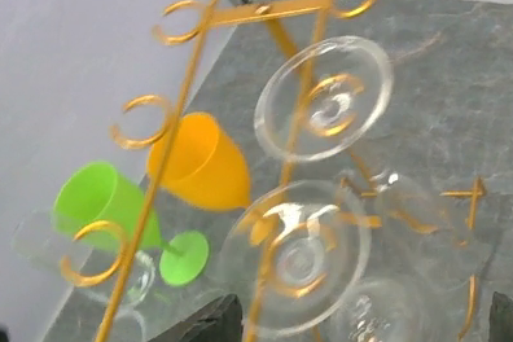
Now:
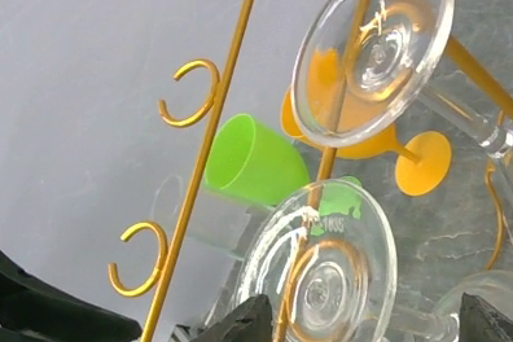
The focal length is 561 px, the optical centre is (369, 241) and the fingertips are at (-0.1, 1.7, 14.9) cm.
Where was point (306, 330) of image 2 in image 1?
[285, 283]
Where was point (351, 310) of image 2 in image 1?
[327, 265]
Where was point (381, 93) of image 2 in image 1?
[329, 131]
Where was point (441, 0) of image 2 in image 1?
[379, 76]
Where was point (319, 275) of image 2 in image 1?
[296, 247]
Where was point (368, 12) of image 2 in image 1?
[316, 76]
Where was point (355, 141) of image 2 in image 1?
[312, 160]
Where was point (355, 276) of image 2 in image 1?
[328, 245]
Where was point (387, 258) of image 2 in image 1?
[356, 238]
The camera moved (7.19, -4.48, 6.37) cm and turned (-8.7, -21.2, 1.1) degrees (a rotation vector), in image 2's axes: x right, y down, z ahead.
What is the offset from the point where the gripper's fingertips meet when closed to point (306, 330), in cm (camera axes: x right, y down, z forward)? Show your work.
Same point in image 1: (285, 283)
Lens distortion: small
Corrected for the turn = (285, 283) rotated by (8.7, 21.2, -1.1) degrees = (496, 196)
Parallax in x = 496 - 306 = 190 px
Pixels from centre = 496 - 369 = 127 px
Depth = (focal length * move right - pixels from centre * move ahead) / parallax = (561 * 7.19 - 127 * 6.37) / 190 = (4033.59 - 808.99) / 190 = 3224.6 / 190 = 17.0 cm
Right of the camera = (x - centre x) * depth / focal length = (306 - 369) * 17.0 / 561 = -1.9 cm
Down from the camera = (y - centre y) * depth / focal length = (330 - 241) * 17.0 / 561 = 2.7 cm
Offset = (right, down, depth) - fingertips = (-1.9, 2.7, 17.0) - (-0.1, 1.7, 14.9) = (-1.8, 1.0, 2.1) cm
Between the fingers? no
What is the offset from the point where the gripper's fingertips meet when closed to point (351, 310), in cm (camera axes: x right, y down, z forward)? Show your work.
Same point in image 1: (327, 265)
Lens distortion: small
Corrected for the turn = (327, 265) rotated by (8.7, 21.2, -1.1) degrees = (540, 177)
Parallax in x = 540 - 351 = 189 px
Pixels from centre = 540 - 369 = 171 px
Depth = (focal length * move right - pixels from centre * move ahead) / parallax = (561 * 7.19 - 171 * 6.37) / 189 = (4033.59 - 1089.27) / 189 = 2944.32 / 189 = 15.6 cm
Right of the camera = (x - centre x) * depth / focal length = (351 - 369) * 15.6 / 561 = -0.5 cm
Down from the camera = (y - centre y) * depth / focal length = (310 - 241) * 15.6 / 561 = 1.9 cm
Offset = (right, down, depth) - fingertips = (-0.5, 1.9, 15.6) - (-0.1, 1.7, 14.9) = (-0.4, 0.2, 0.7) cm
Between the fingers? yes
